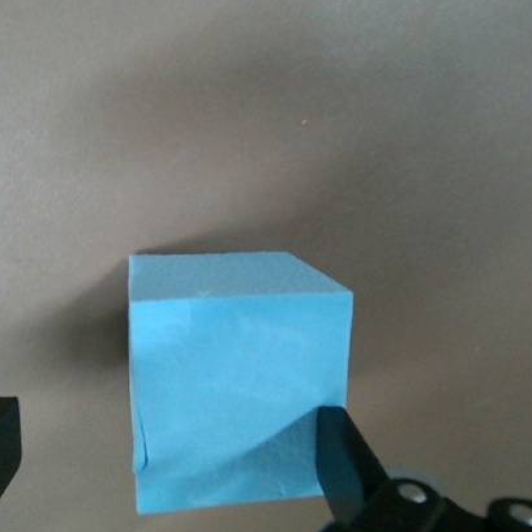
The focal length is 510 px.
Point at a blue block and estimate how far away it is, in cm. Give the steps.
Location: (241, 333)
Endpoints: (130, 384), (345, 380)
Size in pixels = √((345 - 130)² + (384 - 380)²) = 215 px
Actual size ≈ 6.0 cm
Depth = focal length × actual size / size in pixels = 510 × 6.0 / 215 = 14.2 cm
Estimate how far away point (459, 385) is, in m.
0.205
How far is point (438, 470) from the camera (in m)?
0.212
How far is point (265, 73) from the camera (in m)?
0.177
